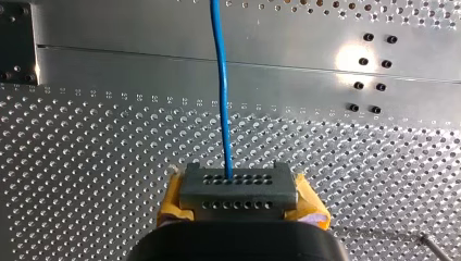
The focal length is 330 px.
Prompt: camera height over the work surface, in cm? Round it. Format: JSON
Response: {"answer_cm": 43}

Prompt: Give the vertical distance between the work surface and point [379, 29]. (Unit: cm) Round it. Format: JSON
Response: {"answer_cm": 0}

